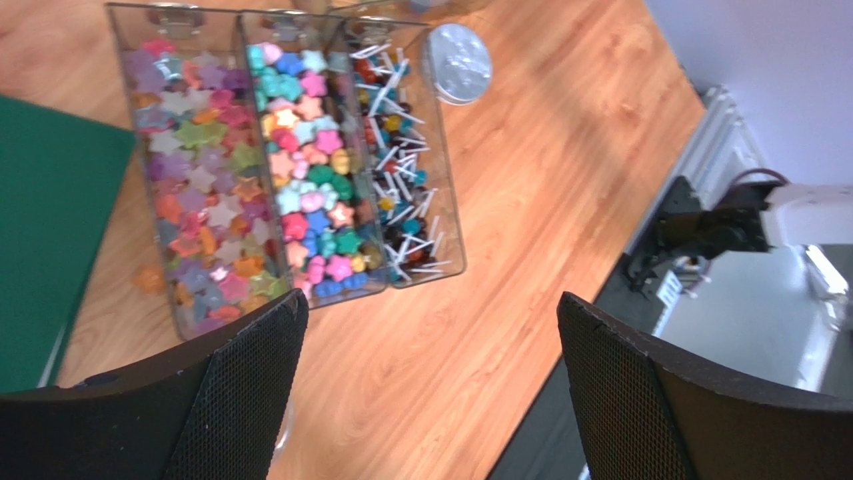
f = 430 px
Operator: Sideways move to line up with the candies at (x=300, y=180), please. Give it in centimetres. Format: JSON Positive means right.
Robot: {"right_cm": -12}
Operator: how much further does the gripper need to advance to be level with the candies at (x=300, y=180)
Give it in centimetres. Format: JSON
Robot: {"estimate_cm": 20}
